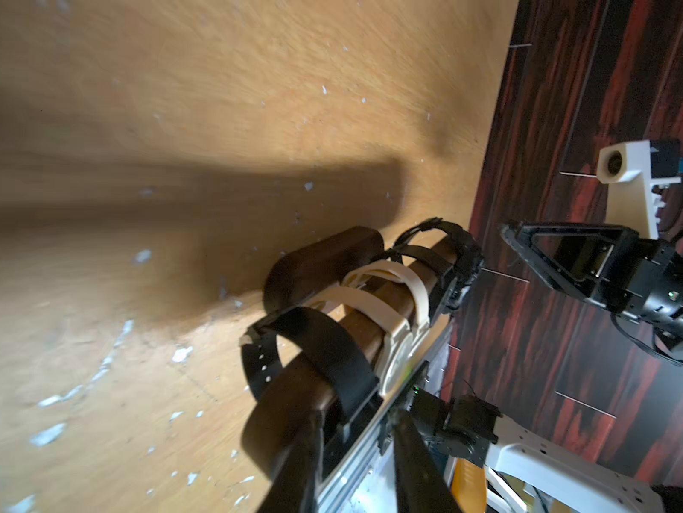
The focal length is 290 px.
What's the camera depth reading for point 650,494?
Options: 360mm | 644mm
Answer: 360mm
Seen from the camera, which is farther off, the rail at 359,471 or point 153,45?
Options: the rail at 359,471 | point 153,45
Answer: the rail at 359,471
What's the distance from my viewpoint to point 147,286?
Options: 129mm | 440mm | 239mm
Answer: 129mm
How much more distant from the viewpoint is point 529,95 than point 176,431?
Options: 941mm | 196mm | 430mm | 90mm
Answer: 430mm
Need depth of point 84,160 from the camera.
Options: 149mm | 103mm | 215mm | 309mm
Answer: 103mm
